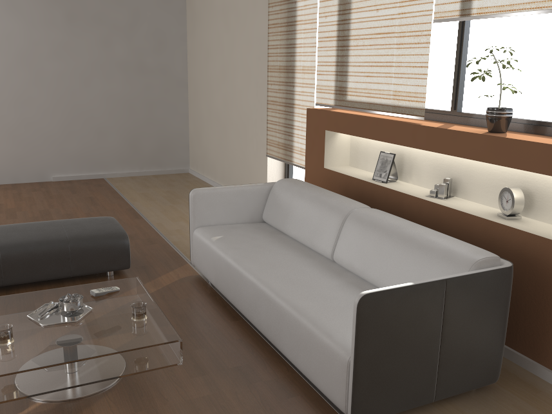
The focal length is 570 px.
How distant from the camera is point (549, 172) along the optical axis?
9.20 ft

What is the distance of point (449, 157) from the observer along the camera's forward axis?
378 cm

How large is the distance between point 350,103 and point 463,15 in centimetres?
130

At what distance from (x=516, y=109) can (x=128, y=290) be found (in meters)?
2.50

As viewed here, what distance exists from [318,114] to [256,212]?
1024 millimetres

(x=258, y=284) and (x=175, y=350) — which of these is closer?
(x=175, y=350)

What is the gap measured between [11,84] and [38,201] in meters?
1.75

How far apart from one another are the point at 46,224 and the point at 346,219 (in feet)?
7.64

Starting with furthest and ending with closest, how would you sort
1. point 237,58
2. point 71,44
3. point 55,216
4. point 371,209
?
point 71,44
point 237,58
point 55,216
point 371,209

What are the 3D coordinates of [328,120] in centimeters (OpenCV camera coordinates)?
(43, -71, 465)

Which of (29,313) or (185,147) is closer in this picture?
(29,313)

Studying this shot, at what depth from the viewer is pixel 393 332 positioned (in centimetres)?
240

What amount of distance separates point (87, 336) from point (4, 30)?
18.8 feet

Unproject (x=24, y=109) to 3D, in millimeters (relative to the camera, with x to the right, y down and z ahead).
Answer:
(-3199, -1246, 7364)

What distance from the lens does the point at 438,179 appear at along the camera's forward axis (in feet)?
12.8

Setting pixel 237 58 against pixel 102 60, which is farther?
pixel 102 60

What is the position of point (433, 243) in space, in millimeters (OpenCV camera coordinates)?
(795, 182, 2870)

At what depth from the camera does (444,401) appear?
107 inches

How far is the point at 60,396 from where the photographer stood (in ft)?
8.87

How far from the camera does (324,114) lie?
4703 mm

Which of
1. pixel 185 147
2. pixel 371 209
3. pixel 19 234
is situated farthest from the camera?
pixel 185 147

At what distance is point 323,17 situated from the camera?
473cm

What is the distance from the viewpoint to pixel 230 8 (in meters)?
6.56
